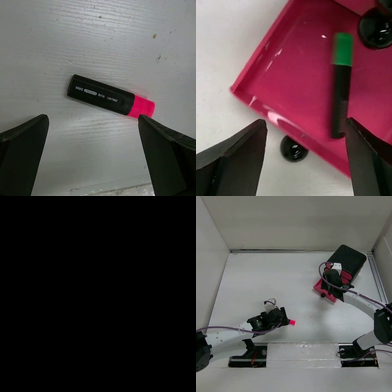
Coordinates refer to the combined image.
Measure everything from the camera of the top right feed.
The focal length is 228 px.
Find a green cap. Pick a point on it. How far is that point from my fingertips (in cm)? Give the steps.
Where the fingertips would meet: pixel (305, 123), depth: about 14.9 cm
Green cap: pixel (343, 50), depth: about 21.9 cm
Forward = object depth - fingertip depth = 21.9 - 14.9 = 7.0 cm
Right of the fingertips: about 3.4 cm
Down from the fingertips: about -6.1 cm
Distance = sqrt(forward^2 + right^2 + down^2) = sqrt(7.0^2 + 3.4^2 + (-6.1)^2) = 9.9 cm
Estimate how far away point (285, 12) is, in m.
0.214
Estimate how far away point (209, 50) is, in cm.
26.2
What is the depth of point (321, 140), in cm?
24.7
